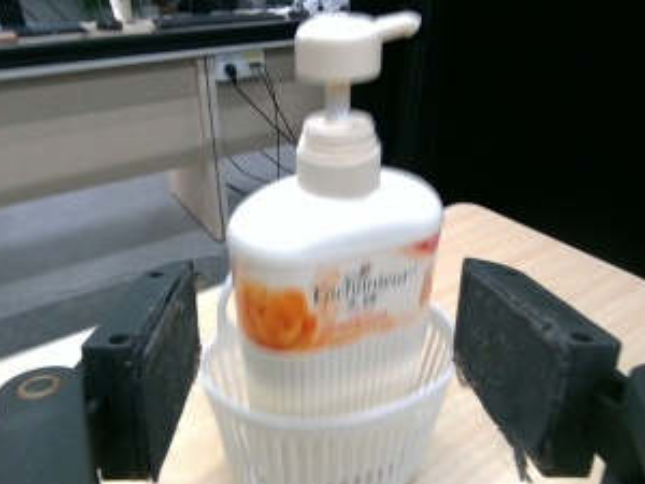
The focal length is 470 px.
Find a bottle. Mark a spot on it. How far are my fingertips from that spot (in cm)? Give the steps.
Where the fingertips would meet: pixel (332, 289), depth ≈ 11.4 cm
Bottle: pixel (332, 233), depth ≈ 18.1 cm
Forward = object depth - fingertip depth = 18.1 - 11.4 = 6.7 cm
Right of the fingertips ≈ 0.6 cm
Down from the fingertips ≈ -1.7 cm
Total distance = sqrt(forward^2 + right^2 + down^2) = sqrt(6.7^2 + 0.6^2 + (-1.7)^2) = 6.9 cm
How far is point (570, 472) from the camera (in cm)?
7.4
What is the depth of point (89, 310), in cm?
153.6
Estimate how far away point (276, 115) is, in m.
1.697
